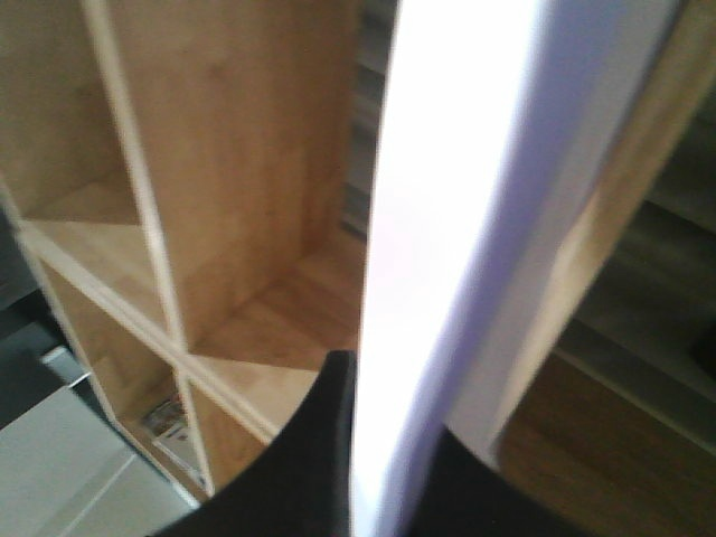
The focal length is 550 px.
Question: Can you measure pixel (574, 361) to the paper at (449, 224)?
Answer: The distance is about 0.690 m.

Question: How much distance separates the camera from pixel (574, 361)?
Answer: Roughly 0.694 m.

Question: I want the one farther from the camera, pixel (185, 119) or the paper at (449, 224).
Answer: Pixel (185, 119) is farther.

